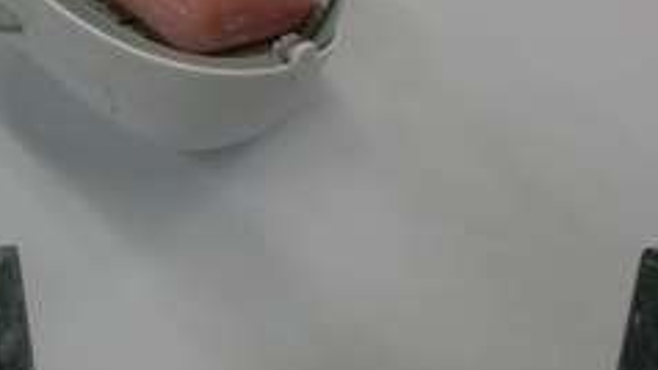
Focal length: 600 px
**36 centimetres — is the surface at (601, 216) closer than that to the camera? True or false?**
True

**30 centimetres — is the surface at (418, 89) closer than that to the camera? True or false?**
True

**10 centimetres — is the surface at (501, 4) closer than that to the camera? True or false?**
False

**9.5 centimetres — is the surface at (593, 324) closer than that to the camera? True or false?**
False

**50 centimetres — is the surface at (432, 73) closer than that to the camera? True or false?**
True

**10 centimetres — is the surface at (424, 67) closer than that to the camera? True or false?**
False

